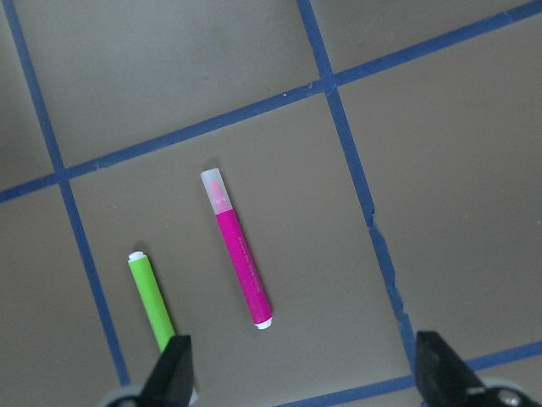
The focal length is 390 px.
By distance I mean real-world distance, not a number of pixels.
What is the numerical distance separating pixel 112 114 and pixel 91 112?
0.064 feet

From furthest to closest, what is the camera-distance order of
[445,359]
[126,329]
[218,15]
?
1. [126,329]
2. [218,15]
3. [445,359]

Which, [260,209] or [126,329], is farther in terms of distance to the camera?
[126,329]

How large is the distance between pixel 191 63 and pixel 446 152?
0.212 m

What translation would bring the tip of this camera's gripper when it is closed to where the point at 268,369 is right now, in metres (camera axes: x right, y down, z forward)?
(-0.015, 0.078, 0.164)

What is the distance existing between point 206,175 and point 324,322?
0.152 m

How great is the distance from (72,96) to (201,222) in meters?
0.157

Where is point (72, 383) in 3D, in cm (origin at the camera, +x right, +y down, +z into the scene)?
(-17.9, 16.1, 35.1)

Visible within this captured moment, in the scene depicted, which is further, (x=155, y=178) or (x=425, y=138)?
(x=155, y=178)

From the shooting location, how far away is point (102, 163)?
0.336 meters

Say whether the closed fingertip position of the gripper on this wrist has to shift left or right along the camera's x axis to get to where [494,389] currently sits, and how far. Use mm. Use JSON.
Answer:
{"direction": "right", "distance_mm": 49}

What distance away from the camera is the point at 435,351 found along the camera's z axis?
0.130 meters

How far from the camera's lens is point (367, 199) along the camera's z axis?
0.306 metres

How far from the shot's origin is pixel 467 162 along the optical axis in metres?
0.294

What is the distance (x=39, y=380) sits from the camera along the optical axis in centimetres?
35.5

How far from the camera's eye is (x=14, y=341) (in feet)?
1.171

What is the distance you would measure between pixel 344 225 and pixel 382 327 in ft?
0.279

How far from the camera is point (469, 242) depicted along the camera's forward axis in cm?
29.6

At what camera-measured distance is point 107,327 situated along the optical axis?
0.343 meters

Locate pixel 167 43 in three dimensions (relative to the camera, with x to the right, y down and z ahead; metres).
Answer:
(-0.087, -0.131, 0.323)

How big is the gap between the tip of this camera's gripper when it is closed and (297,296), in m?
0.159

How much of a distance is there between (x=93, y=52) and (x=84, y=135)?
71 mm

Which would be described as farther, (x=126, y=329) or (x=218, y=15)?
(x=126, y=329)

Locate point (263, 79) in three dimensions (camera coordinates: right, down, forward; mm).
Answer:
(-7, -99, 313)

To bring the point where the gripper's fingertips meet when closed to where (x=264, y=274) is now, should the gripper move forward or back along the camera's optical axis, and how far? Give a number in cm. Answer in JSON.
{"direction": "forward", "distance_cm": 16.1}

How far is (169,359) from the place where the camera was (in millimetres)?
128

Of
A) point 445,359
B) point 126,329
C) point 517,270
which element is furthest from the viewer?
point 126,329
